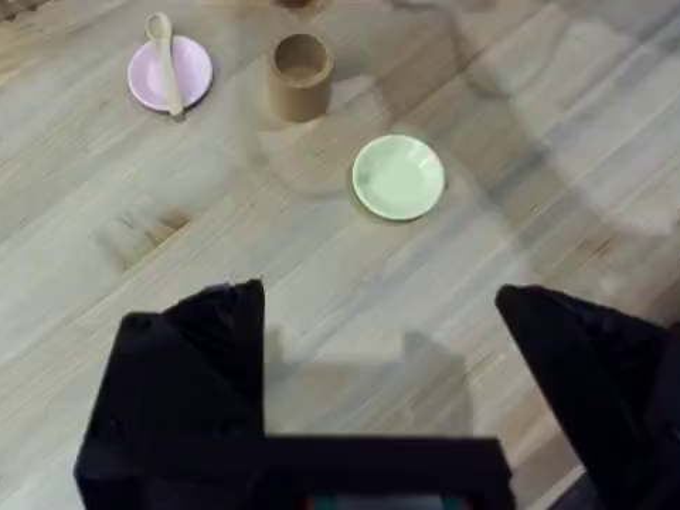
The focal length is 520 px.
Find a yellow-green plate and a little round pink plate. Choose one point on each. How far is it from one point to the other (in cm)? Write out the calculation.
Yellow-green plate: pixel (397, 179), depth ≈ 45.7 cm
Little round pink plate: pixel (187, 71), depth ≈ 48.8 cm
Difference across the image ≈ 21.8 cm
Depth difference = 48.8 - 45.7 = 3.1 cm
Total distance = √(difference across the image² + depth difference²) = √(21.8² + 3.1²) = 22.0 cm
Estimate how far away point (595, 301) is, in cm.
42.9
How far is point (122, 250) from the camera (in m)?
0.452
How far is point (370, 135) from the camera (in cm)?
47.3
